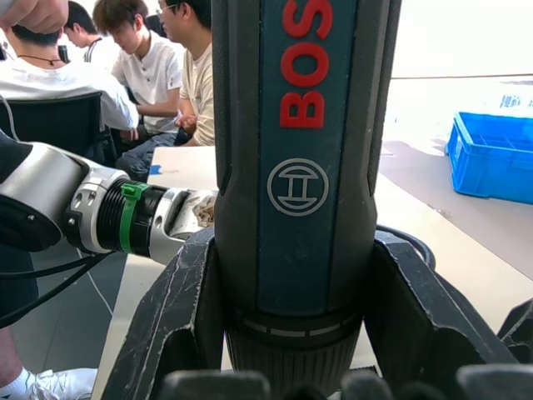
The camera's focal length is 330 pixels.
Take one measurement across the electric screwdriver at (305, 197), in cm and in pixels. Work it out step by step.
True size ≈ 3.1 cm
Opposite edges: (219, 197), (373, 197)
Apparent size = 373 - 219 = 154 px
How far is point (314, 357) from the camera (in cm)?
7.7
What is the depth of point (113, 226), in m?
0.24
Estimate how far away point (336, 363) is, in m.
0.08
